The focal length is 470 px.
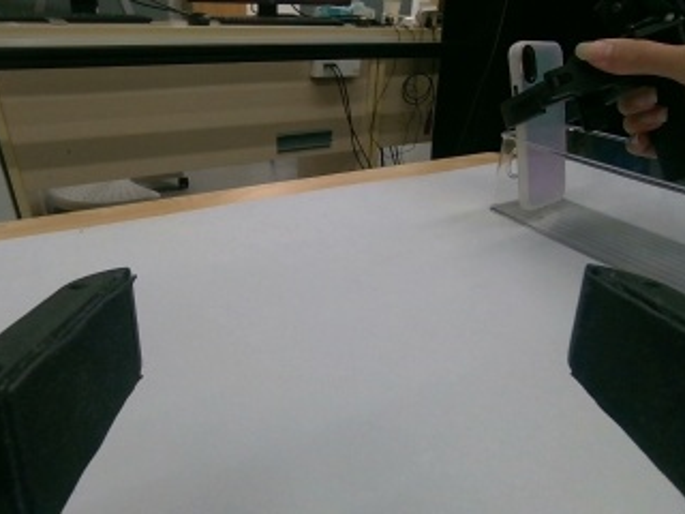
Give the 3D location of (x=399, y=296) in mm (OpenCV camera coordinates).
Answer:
(37, 27, 316)

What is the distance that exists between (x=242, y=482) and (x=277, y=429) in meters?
0.03

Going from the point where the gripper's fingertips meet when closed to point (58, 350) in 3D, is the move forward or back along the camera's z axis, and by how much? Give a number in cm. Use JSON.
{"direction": "back", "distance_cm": 5.0}

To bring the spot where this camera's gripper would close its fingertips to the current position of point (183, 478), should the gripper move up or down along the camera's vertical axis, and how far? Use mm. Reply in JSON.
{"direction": "down", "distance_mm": 82}

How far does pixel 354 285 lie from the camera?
1.069 feet

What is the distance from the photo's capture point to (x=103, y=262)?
0.33 metres

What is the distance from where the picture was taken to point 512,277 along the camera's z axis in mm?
349

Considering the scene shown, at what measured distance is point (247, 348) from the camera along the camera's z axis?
0.26m

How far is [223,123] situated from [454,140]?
29.33 inches

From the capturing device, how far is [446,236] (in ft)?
1.33

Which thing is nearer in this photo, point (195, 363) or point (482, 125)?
point (195, 363)

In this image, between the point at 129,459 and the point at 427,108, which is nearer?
the point at 129,459

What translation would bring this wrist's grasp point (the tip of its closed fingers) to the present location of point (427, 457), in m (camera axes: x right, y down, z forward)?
(0.036, 0.078, 0.088)

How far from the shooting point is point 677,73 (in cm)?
32.2

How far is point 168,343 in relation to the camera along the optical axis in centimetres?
25.6

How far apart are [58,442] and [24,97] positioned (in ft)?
4.54

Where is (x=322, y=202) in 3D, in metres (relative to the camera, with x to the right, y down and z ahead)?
(-0.021, -0.055, 0.465)

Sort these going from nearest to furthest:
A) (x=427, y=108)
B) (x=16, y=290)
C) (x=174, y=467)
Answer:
(x=174, y=467) → (x=16, y=290) → (x=427, y=108)

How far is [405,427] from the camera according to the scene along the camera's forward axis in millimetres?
216

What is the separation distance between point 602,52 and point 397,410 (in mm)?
291

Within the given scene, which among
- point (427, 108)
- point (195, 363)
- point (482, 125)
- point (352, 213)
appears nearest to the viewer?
point (195, 363)

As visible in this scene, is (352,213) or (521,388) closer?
(521,388)

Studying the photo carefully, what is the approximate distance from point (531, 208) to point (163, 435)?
0.36 m

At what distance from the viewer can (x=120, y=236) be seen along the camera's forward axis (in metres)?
0.37

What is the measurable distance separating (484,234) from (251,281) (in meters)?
0.21

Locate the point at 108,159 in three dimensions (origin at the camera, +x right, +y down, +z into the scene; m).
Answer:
(-0.683, -0.284, 1.297)

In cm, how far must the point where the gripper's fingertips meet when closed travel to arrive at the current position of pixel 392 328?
17.5
